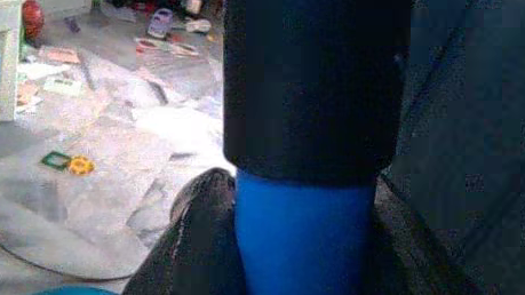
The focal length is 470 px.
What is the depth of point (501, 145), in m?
0.42
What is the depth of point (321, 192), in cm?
6.1
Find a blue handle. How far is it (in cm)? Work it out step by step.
Pixel: (305, 266)
Edge pixels: (244, 271), (357, 285)
Size in pixels = sqrt((357 - 244)^2 + (285 - 271)^2) = 114 px
Real size ≈ 1.7 cm
Depth = focal length * real size / size in pixels = 470 * 1.7 / 114 = 7.0 cm
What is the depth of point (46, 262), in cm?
107.6
